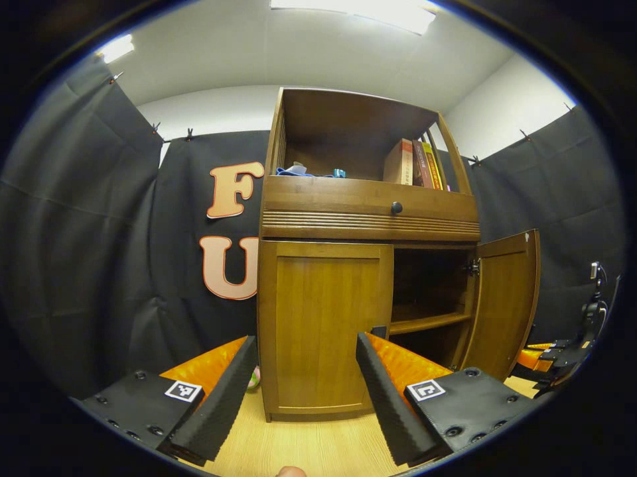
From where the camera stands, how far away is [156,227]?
30.92 inches

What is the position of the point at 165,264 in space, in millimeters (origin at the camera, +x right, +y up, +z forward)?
(-694, -132, 780)

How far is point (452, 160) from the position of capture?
0.575 meters

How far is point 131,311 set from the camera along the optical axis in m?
0.560

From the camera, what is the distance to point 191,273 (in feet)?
2.717

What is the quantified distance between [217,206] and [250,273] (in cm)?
38.2

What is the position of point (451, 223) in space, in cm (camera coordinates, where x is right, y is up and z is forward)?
(34.4, 4.4, 47.0)

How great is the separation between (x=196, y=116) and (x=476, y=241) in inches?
74.23

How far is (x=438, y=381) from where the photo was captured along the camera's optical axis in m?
0.064

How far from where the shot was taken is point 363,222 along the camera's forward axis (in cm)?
43.2

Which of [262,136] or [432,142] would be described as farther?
[262,136]

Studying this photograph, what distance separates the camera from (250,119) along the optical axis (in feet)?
3.879

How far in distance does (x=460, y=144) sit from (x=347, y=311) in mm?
2029

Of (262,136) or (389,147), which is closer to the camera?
(389,147)

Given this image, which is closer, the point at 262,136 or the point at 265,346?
the point at 265,346

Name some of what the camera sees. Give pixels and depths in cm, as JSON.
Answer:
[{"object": "round knob", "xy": [396, 208], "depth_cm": 42.7}, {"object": "shelf", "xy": [428, 323], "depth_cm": 44.0}]

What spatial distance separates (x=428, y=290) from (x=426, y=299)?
3.7cm

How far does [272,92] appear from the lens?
1344mm
